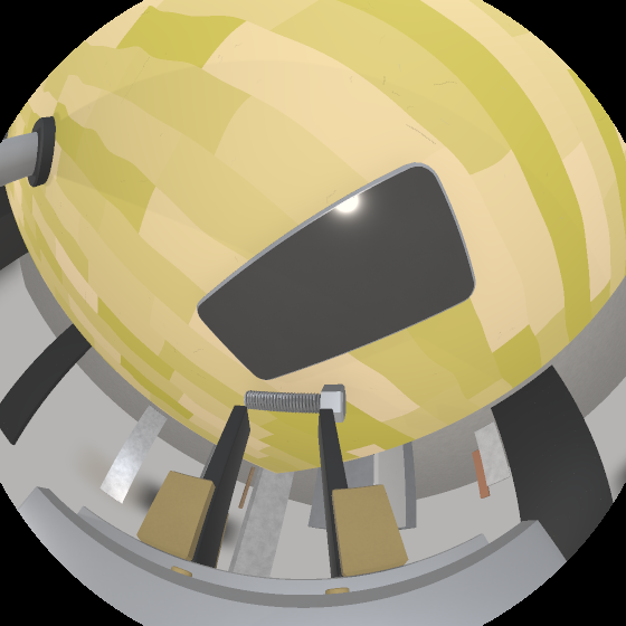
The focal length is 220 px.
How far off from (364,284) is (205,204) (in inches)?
3.73

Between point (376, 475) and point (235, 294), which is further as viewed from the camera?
point (376, 475)

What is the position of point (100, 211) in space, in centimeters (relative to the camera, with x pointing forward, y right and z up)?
(10.6, -17.2, 8.2)

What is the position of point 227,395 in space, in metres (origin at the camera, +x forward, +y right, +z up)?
(0.193, -0.082, -0.079)

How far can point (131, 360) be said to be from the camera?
20.6cm

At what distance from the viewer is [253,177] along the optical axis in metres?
0.090

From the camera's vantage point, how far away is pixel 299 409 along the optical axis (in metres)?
0.152

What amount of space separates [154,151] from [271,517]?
1.672 meters

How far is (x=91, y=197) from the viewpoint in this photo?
0.099m

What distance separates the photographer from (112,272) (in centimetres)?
13.6

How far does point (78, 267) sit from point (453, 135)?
1.096ft

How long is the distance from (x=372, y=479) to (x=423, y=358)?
3.890ft

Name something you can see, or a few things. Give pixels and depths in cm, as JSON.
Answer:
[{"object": "bolt", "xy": [300, 401], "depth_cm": 15.1}, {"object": "phone", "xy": [345, 276], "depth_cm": 10.3}]

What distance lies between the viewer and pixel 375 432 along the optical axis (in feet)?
0.627

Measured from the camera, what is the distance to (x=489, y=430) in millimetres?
1207

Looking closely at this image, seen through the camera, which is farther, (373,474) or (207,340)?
(373,474)

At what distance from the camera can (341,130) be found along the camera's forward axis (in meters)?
0.073

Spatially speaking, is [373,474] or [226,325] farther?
[373,474]
